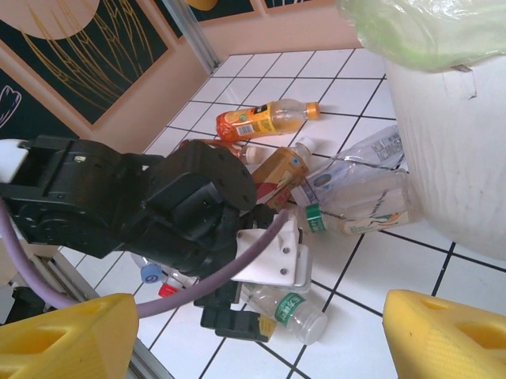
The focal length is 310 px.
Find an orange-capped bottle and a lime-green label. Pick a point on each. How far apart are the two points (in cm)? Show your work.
Orange-capped bottle: pixel (283, 116), depth ~ 57.2 cm
Lime-green label: pixel (313, 213), depth ~ 41.1 cm
Offset across the image ~ 16.9 cm
Depth offset = 57.2 - 41.1 = 16.1 cm
Total distance = sqrt(offset across the image**2 + depth offset**2) = sqrt(16.9**2 + 16.1**2) = 23.3 cm
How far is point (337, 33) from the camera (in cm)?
67.6
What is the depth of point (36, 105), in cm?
68.3
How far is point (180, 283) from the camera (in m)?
0.469
